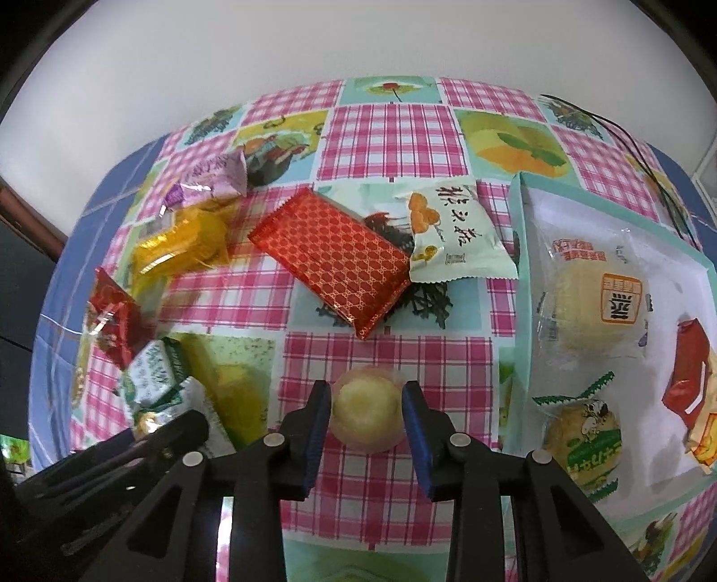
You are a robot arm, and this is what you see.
Along the optical axis, pixel (x=573, y=399) is offset behind pixel (x=267, y=446) by 0.042m.
From the camera's viewpoint, the farther of pixel (x=496, y=218) and pixel (x=556, y=115) is pixel (x=556, y=115).
From where the picture was taken, pixel (x=174, y=117) is about 0.294m away.
The picture puts pixel (x=169, y=432) at a depth of 0.096m.
The range from the camera to pixel (x=351, y=536) is 0.117m.
